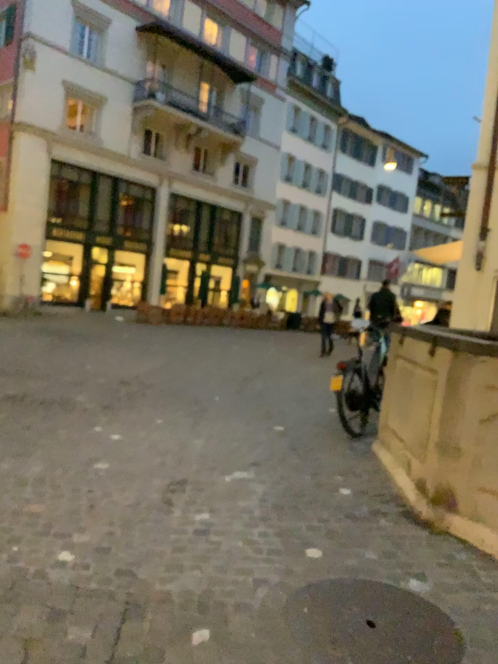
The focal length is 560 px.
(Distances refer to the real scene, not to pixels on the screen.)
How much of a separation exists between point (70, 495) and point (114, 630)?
50.7 inches

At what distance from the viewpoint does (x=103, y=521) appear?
9.86 ft

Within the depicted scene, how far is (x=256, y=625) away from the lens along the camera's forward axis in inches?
87.5

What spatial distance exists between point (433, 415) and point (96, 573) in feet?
7.03

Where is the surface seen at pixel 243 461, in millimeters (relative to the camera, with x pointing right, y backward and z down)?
(-32, -4203, 1031)

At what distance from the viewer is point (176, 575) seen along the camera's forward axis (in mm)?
2541

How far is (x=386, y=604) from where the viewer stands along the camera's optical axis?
2.42 metres

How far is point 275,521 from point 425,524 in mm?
876

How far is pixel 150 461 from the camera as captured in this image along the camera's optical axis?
403cm

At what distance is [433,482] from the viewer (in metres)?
3.39

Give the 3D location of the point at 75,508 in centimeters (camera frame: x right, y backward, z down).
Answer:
(-97, -313, 103)

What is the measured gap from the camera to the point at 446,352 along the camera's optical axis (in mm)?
3344

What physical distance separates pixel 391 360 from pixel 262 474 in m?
1.37

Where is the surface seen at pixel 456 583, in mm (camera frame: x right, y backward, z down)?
(980, -2625, 1217)

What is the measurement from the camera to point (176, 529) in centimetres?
300

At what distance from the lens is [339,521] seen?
3.23 m
